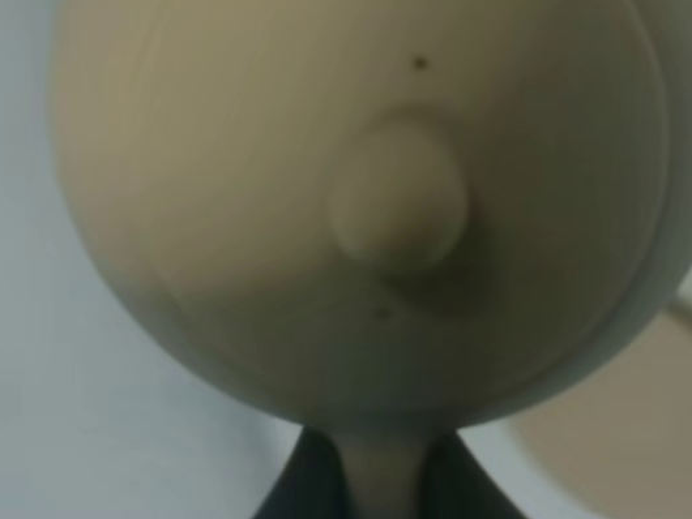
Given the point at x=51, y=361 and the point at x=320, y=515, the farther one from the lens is the point at x=51, y=361.
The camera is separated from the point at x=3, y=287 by 19 inches.
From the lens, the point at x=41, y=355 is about 20 inches away.
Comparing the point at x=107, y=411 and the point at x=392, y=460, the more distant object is the point at x=107, y=411.
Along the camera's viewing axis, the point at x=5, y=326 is 19 inches out.
